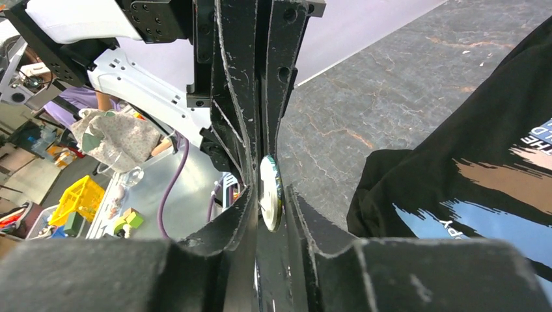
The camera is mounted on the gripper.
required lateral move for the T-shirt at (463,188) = right
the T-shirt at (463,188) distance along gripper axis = 92 mm
